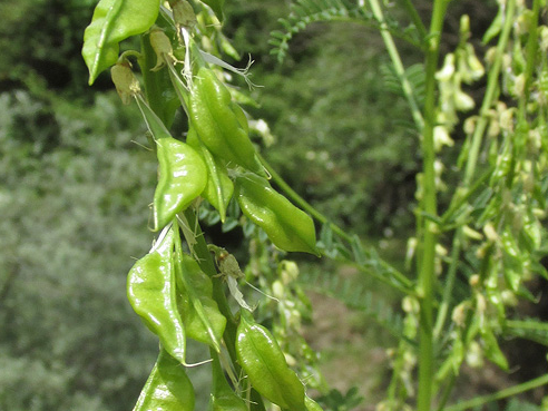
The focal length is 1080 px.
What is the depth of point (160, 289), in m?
0.14
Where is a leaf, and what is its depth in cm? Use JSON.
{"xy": [329, 15], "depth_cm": 27.2}
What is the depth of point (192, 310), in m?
0.14
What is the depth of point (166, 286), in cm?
13.8
